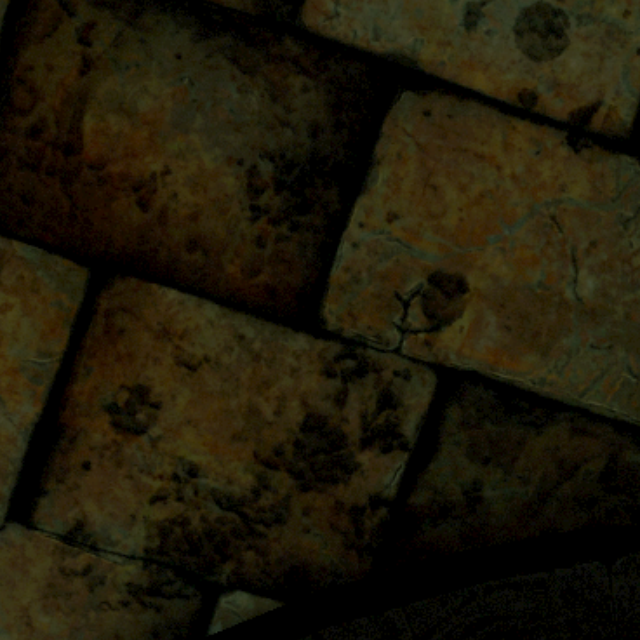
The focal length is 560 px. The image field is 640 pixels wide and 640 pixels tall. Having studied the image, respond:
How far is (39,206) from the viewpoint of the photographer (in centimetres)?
120

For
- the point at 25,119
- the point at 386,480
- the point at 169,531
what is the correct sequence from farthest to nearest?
the point at 386,480
the point at 169,531
the point at 25,119

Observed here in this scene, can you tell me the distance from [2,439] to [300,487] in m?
0.73

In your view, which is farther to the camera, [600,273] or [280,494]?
[600,273]

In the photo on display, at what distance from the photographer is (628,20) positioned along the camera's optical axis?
4.81 feet

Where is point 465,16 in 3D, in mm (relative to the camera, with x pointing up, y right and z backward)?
(730, 338, -1377)

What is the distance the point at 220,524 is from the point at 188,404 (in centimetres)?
31

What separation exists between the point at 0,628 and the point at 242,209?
1178 millimetres

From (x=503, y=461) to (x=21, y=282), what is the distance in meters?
1.27

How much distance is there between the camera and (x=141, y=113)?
4.05 ft

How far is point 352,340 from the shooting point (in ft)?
4.59

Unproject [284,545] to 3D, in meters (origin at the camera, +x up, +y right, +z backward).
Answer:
(-0.56, -0.10, -1.42)

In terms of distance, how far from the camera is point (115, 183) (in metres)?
1.24

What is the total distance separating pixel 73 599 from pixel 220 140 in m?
1.17

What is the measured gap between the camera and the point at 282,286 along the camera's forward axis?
135 cm

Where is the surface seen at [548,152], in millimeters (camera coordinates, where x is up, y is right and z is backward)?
(415, 546, -1457)

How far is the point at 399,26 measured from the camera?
4.41ft

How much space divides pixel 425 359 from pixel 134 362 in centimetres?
71

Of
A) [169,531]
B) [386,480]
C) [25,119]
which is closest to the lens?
[25,119]

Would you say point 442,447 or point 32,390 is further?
point 442,447

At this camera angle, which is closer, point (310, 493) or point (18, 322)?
point (18, 322)

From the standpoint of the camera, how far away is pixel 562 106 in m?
1.45

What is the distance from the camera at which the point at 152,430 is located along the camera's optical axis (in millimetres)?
1315
